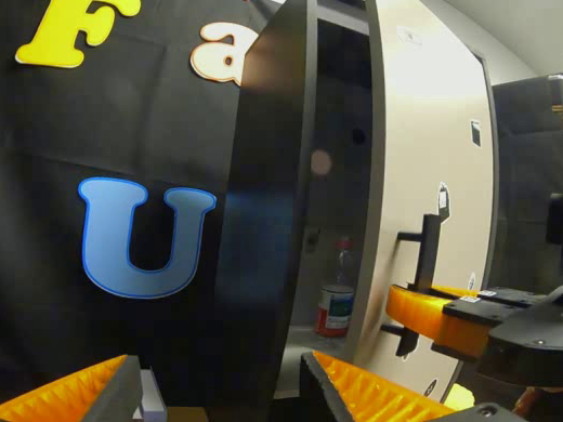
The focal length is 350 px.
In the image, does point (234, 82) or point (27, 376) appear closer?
point (27, 376)

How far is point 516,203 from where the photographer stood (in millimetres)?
1136

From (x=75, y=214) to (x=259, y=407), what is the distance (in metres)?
0.58

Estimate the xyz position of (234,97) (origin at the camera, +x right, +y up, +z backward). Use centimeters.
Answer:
(-11.7, 33.7, -85.7)

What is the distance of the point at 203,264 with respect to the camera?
0.79 m

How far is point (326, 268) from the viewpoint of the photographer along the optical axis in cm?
72.0

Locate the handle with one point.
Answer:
(424,254)

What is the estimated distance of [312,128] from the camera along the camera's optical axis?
1.261 ft

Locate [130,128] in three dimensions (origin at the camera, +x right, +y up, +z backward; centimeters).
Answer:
(-34.4, 21.7, -71.9)

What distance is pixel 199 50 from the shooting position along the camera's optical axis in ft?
2.69

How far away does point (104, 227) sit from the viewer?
0.68 metres

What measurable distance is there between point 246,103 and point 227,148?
0.699ft

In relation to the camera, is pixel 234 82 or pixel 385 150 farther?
pixel 234 82

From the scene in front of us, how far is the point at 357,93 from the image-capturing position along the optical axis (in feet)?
2.53

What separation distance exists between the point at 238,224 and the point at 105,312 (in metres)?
0.41

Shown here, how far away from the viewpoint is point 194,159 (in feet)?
2.59

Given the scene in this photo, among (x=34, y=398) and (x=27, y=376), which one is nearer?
(x=34, y=398)

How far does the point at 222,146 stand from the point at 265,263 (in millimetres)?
486

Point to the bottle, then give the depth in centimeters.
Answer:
(335,293), 57.9 centimeters

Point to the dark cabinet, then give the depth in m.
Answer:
(272,234), 0.429 m
